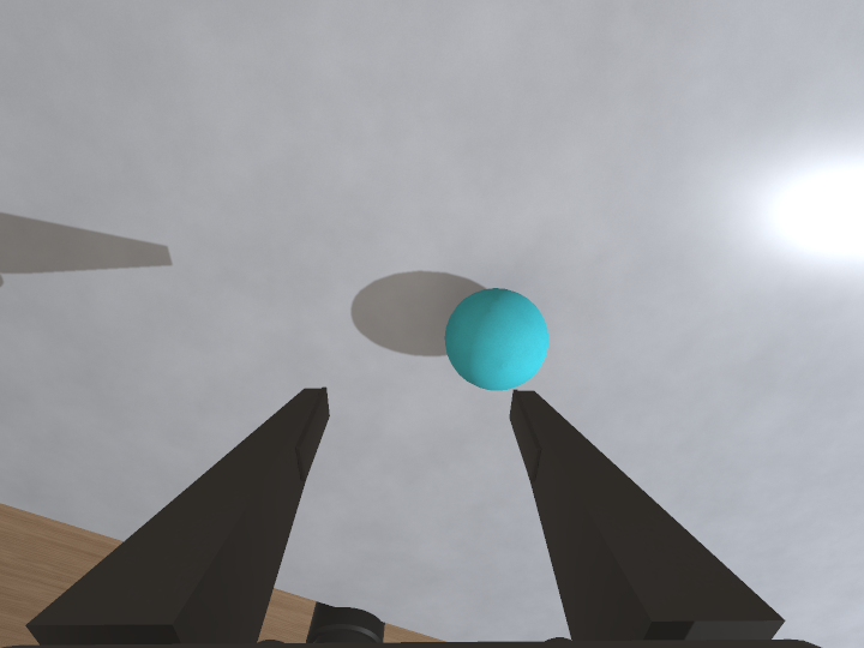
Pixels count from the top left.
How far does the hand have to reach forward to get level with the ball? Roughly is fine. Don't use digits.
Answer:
Eight centimetres.
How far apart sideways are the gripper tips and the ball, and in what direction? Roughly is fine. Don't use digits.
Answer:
Four centimetres right.
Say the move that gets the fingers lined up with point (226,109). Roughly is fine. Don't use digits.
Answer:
Twelve centimetres left, ten centimetres up.
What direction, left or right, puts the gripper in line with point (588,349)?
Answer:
Right.
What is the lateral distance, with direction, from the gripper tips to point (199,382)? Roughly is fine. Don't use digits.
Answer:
Eighteen centimetres left.
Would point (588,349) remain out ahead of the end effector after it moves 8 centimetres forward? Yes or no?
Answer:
Yes.
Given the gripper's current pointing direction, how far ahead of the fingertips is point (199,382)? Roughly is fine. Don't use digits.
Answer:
Fifteen centimetres.
